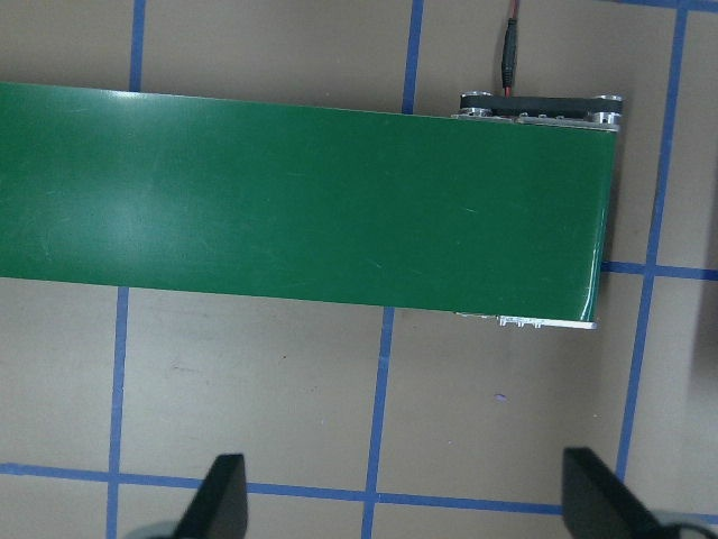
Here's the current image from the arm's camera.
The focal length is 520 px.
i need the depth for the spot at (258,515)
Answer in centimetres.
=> ~49.1 centimetres
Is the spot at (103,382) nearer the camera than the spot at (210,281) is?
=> no
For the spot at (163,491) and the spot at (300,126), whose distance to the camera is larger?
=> the spot at (163,491)
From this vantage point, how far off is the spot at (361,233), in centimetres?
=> ~40.2 centimetres
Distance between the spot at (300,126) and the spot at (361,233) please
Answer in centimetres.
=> ~9.3 centimetres
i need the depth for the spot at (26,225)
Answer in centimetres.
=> ~39.6 centimetres
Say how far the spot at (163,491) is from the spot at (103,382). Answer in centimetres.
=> ~11.7 centimetres
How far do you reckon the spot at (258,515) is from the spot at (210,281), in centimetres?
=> ~24.2 centimetres
